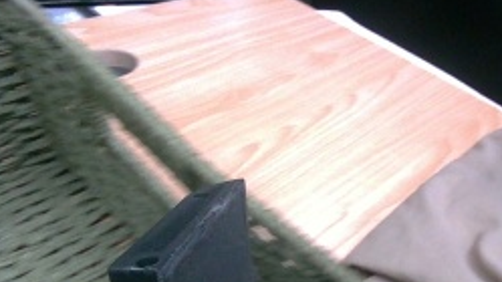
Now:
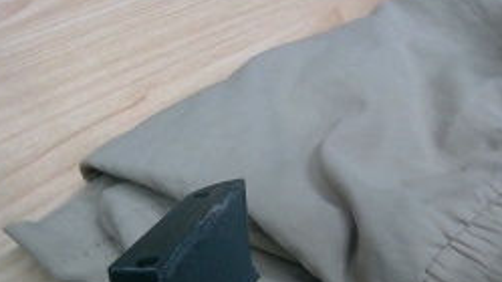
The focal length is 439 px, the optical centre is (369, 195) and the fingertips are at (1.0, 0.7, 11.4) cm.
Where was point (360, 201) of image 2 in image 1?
out of view
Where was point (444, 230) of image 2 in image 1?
out of view
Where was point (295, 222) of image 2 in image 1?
out of view
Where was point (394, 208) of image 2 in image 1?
out of view
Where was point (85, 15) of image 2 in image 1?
[293, 152]
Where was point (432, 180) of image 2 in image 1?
out of view
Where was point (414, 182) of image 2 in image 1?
out of view
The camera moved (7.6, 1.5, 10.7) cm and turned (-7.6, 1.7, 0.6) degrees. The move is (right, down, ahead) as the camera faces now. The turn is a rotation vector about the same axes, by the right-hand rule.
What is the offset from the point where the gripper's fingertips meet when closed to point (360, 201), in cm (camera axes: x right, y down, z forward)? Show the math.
In image 1: out of view, so can't triangulate
Estimated depth ≈ 13.8 cm
Right of the camera = (x - centre x) × depth / focal length = (360 - 369) × 13.8 / 439 = -0.3 cm
Down from the camera = (y - centre y) × depth / focal length = (201 - 195) × 13.8 / 439 = 0.2 cm
From the fingertips = (right, down, depth) - fingertips = (-0.3, 0.2, 13.8) - (1.0, 0.7, 11.4) = (-1.3, -0.5, 2.4) cm
Is that point where the fingertips would close? no
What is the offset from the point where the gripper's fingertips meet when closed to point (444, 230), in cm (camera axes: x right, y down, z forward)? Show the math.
In image 1: out of view, so can't triangulate
Estimated depth ≈ 13.8 cm
Right of the camera = (x - centre x) × depth / focal length = (444 - 369) × 13.8 / 439 = 2.4 cm
Down from the camera = (y - centre y) × depth / focal length = (230 - 195) × 13.8 / 439 = 1.1 cm
From the fingertips = (right, down, depth) - fingertips = (2.4, 1.1, 13.8) - (1.0, 0.7, 11.4) = (1.4, 0.4, 2.4) cm
Is that point where the fingertips would close? no
